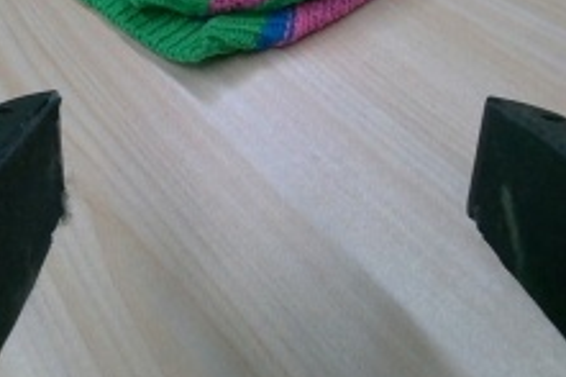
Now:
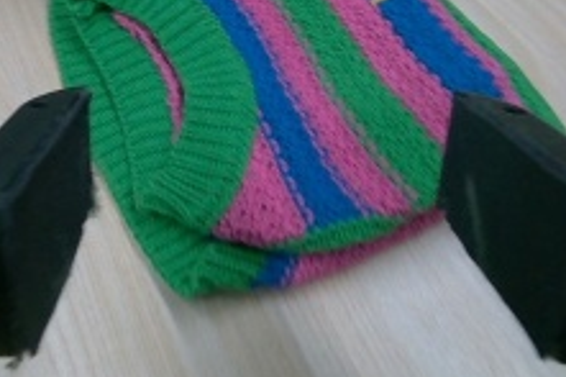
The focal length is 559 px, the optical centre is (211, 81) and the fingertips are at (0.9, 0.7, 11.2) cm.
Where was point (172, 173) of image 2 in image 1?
out of view
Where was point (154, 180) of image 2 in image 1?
out of view
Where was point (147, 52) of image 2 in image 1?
out of view
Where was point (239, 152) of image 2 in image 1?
out of view
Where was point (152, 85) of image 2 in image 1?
out of view
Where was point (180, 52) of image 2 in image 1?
out of view
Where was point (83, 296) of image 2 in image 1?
[97, 97]
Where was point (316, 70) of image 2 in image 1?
out of view
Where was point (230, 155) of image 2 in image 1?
out of view
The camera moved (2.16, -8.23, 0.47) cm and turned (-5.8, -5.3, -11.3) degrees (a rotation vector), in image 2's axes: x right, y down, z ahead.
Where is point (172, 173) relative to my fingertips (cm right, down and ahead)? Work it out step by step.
Same point in image 1: out of view, so can't triangulate
Depth ≈ 17.0 cm
Right of the camera = (x - centre x) · depth / focal length = (172 - 211) · 17.0 / 559 = -1.2 cm
Down from the camera = (y - centre y) · depth / focal length = (173 - 81) · 17.0 / 559 = 2.8 cm
Offset = (right, down, depth) - fingertips = (-1.2, 2.8, 17.0) - (0.9, 0.7, 11.2) = (-2.1, 2.1, 5.8) cm
Between the fingers? no
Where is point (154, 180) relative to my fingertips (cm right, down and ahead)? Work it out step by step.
Same point in image 1: out of view, so can't triangulate
Depth ≈ 17.1 cm
Right of the camera = (x - centre x) · depth / focal length = (154 - 211) · 17.1 / 559 = -1.7 cm
Down from the camera = (y - centre y) · depth / focal length = (180 - 81) · 17.1 / 559 = 3.0 cm
Offset = (right, down, depth) - fingertips = (-1.7, 3.0, 17.1) - (0.9, 0.7, 11.2) = (-2.6, 2.3, 5.9) cm
Between the fingers? no
